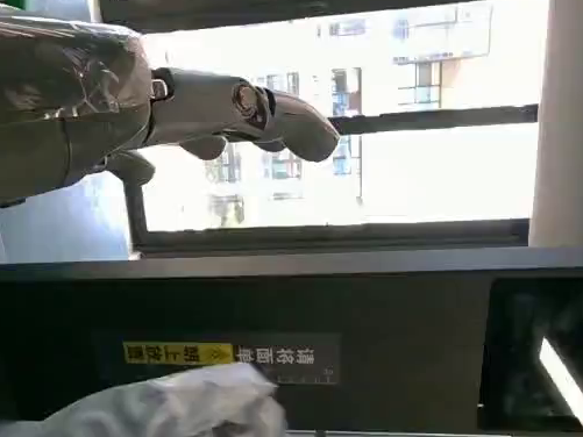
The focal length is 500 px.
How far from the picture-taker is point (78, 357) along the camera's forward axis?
1.352ft

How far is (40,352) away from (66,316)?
0.048 metres

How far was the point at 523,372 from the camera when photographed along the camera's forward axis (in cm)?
39.4

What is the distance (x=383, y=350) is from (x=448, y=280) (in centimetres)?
7.3

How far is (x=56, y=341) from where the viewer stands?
1.340 ft

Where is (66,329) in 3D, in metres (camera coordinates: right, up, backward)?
(-0.194, -0.096, -0.405)

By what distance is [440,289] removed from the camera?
14.81 inches

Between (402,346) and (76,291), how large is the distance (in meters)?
0.265

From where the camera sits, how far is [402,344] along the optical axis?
39.2 centimetres

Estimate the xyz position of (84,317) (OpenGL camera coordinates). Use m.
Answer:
(-0.176, -0.085, -0.401)

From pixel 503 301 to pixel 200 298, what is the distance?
222 millimetres

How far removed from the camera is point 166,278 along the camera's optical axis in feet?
1.273

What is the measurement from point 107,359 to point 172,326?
0.236 feet

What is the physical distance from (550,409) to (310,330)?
192 millimetres

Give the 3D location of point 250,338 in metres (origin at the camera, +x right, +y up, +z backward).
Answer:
(-0.034, -0.097, -0.398)

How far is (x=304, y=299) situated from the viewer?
38.5cm

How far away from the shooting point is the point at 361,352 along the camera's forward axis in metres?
0.396

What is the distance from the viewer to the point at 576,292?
37.4 centimetres
